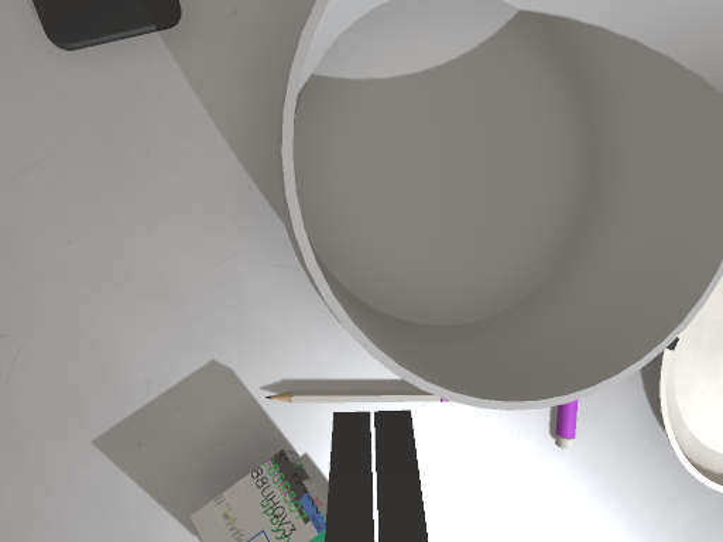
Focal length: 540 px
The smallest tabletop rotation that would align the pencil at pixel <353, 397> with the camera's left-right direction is 5 deg.
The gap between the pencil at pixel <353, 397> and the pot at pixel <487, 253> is 3.8 cm.
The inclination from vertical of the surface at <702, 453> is 65 deg.
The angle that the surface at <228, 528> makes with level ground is 36 deg.
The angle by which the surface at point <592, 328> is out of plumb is 4 deg.
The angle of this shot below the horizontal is 73 deg.
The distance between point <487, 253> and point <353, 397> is 12.9 cm.
